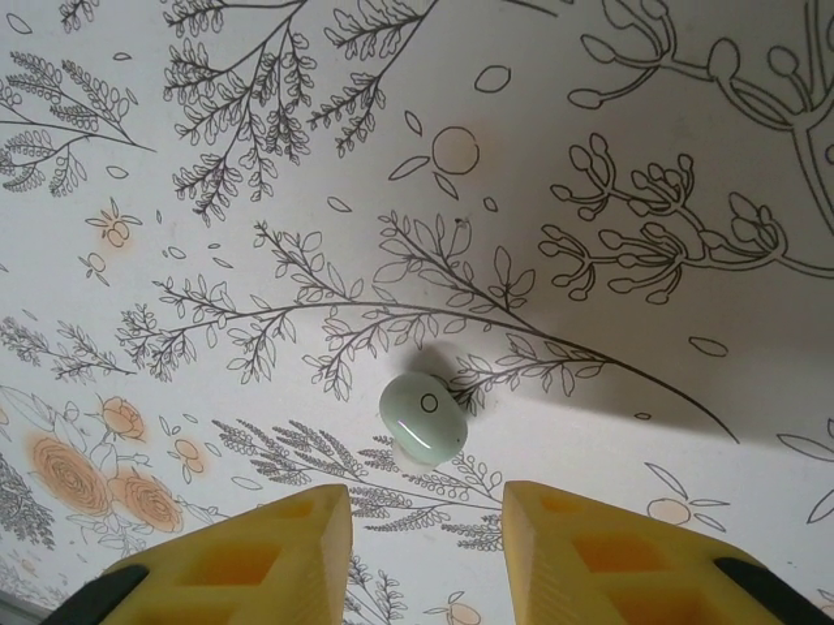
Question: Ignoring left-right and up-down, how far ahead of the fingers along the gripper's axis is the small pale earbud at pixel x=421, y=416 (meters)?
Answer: The small pale earbud at pixel x=421, y=416 is 0.019 m ahead.

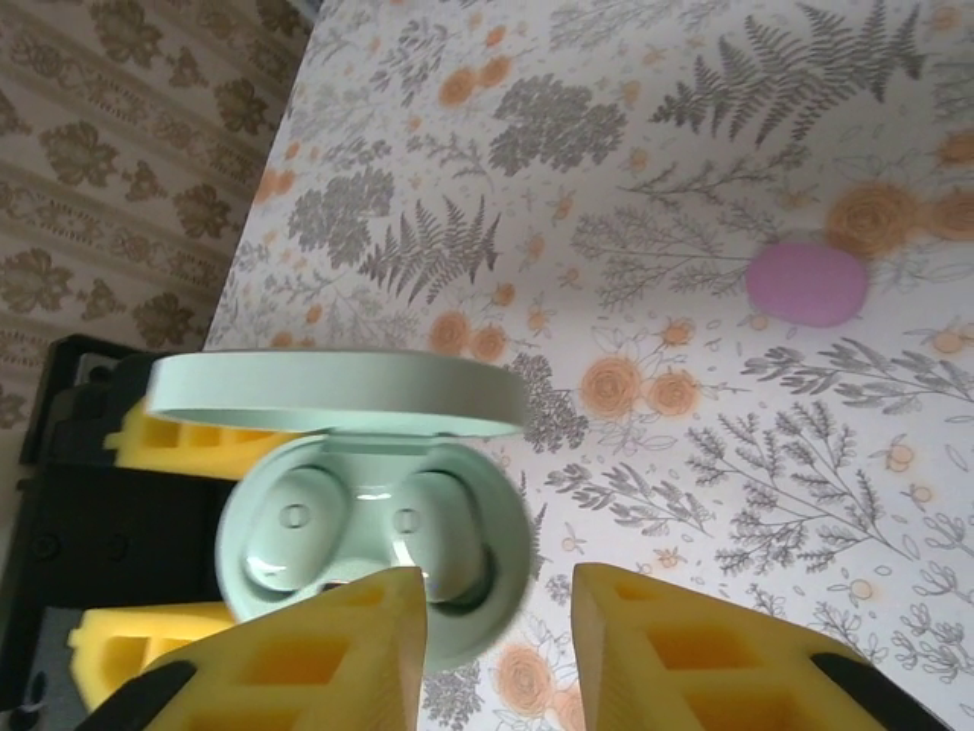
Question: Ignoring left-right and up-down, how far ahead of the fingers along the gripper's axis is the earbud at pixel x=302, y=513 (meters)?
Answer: The earbud at pixel x=302, y=513 is 0.012 m ahead.

